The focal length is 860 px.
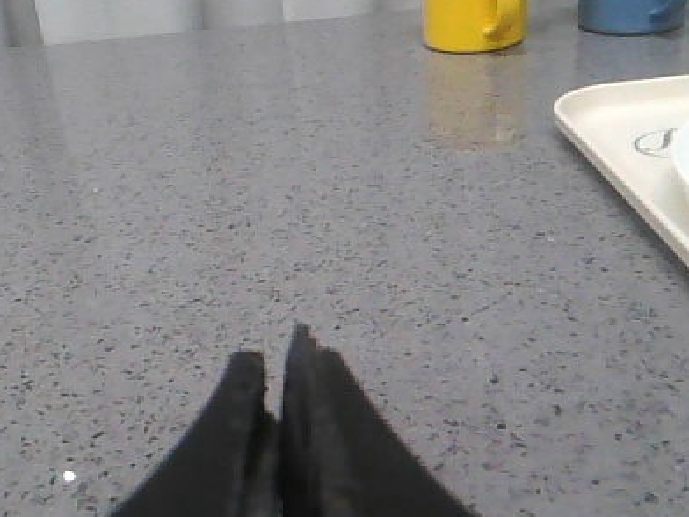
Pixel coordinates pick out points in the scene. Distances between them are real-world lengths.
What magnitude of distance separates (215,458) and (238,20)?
25.80 inches

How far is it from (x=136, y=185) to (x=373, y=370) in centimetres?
19.3

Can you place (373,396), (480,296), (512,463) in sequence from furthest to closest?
(480,296) > (373,396) > (512,463)

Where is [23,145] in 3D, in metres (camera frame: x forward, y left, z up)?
(0.470, 0.179, 0.063)

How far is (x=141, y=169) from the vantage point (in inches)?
16.63

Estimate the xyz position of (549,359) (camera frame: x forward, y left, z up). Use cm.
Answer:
(25.8, -5.9, -2.9)

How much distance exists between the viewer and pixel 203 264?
12.85 inches

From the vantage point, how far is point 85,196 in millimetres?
396

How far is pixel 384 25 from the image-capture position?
2.154ft

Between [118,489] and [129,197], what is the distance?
0.196m

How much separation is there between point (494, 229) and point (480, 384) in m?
0.100

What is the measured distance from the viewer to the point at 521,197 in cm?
36.1

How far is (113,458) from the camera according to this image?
23.2 cm

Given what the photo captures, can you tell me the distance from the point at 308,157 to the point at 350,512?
13.79 inches

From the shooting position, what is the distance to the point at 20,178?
423 mm

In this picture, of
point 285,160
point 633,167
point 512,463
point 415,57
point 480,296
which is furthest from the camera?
point 415,57

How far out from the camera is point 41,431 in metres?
0.244

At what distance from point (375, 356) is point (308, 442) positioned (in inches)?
6.65

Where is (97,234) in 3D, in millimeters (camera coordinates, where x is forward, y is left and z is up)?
(357, 104, 10)

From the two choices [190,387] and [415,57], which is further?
[415,57]

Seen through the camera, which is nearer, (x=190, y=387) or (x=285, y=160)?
(x=190, y=387)

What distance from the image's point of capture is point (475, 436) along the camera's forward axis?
23.0 centimetres

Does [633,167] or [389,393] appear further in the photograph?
[633,167]
